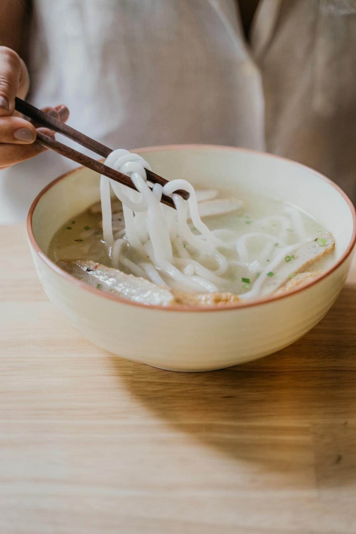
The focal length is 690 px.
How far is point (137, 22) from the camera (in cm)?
54.7
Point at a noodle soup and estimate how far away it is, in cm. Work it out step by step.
Location: (237, 248)
Opposite edges: (50, 250), (331, 252)
Apparent size = √((331 − 50)² + (252 − 250)²) = 281 px
Physical size ≈ 17.3 cm
Depth = focal length × physical size / apparent size = 690 × 17.3 / 281 = 42.5 cm
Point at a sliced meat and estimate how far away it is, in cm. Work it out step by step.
Location: (118, 282)
Opposite edges: (58, 262), (173, 302)
Apparent size = √((173 − 58)² + (302 − 262)²) = 122 px
Physical size ≈ 6.5 cm
Depth = focal length × physical size / apparent size = 690 × 6.5 / 122 = 36.8 cm
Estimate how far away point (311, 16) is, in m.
0.555
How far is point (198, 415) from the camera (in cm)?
34.2
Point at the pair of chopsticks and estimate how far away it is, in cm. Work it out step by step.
Location: (87, 145)
Opposite edges: (15, 108), (186, 199)
Apparent size = √((186 − 15)² + (199 − 108)²) = 194 px
Physical size ≈ 11.2 cm
Depth = focal length × physical size / apparent size = 690 × 11.2 / 194 = 39.8 cm
